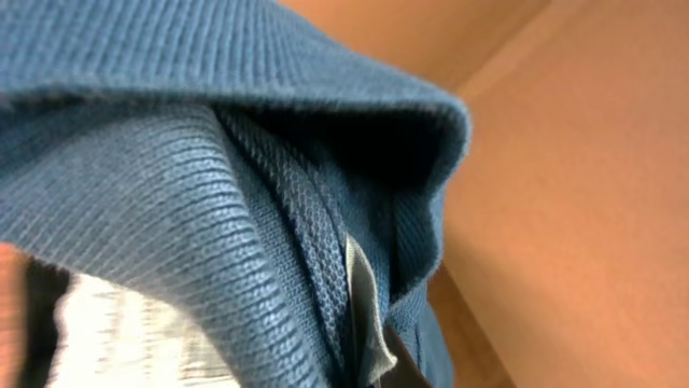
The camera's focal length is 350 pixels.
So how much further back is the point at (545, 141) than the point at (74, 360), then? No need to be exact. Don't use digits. Thirteen centimetres.
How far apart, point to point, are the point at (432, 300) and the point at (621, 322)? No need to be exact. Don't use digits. Twenty-three centimetres.
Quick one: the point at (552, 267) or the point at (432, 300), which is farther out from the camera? The point at (432, 300).
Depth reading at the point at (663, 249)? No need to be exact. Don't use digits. Thirty-five centimetres.
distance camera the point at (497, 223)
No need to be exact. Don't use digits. Forty-nine centimetres.
